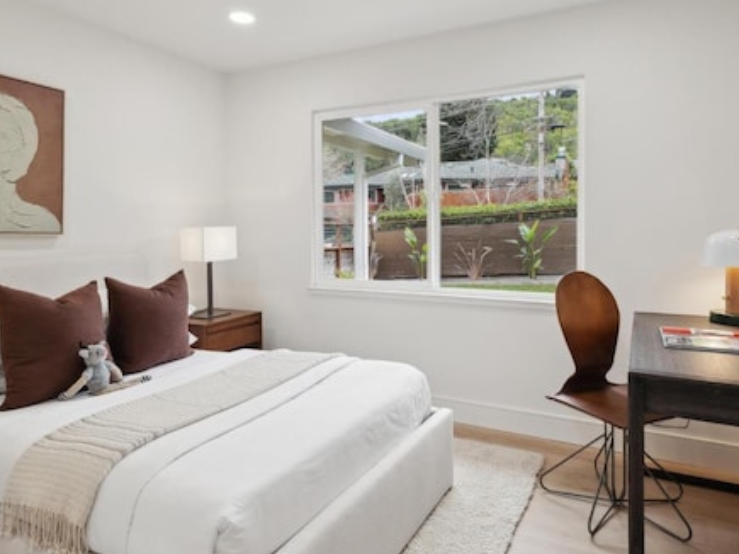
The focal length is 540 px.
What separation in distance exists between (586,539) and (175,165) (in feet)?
11.2

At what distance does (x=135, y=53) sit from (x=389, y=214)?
2030 millimetres

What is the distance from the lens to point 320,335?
405 centimetres

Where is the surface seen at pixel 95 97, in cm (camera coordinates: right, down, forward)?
(-170, -112, 334)

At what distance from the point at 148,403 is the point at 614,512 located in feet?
6.78

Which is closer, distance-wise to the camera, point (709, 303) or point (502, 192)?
point (709, 303)

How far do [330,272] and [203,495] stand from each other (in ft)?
9.03

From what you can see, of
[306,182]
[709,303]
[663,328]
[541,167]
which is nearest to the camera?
[663,328]

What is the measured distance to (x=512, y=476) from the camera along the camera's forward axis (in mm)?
2785

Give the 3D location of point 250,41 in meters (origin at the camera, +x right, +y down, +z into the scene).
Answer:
(-0.80, -1.59, 3.63)

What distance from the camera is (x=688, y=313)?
2.90 meters

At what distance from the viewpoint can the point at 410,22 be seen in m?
3.34

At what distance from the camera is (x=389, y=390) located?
91.3 inches

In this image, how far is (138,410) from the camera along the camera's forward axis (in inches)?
78.2

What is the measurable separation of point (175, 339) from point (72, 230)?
3.43ft

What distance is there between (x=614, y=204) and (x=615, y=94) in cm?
62

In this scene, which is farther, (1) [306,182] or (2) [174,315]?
(1) [306,182]

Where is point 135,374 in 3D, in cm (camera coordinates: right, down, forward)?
(-113, 47, 261)

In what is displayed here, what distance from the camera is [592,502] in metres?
2.54

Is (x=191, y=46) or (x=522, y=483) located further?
(x=191, y=46)

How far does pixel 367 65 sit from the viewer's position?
3.78 meters

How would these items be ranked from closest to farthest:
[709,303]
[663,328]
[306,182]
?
[663,328] → [709,303] → [306,182]

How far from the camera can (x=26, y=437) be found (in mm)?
1791
